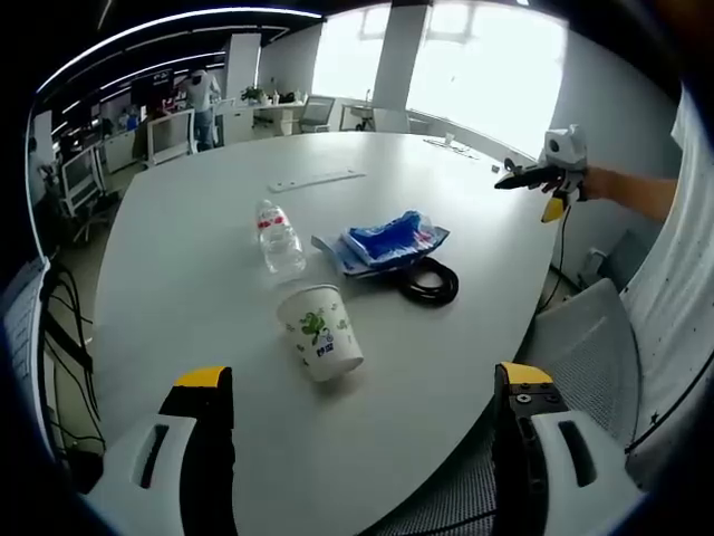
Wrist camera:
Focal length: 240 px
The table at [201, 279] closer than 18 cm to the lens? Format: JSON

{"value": false}

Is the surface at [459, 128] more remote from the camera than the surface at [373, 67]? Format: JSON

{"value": false}

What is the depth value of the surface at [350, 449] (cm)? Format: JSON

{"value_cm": 16.9}

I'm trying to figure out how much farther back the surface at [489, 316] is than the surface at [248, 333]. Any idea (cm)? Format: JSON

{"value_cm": 7.9}

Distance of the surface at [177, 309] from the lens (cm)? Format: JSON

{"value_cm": 23.6}

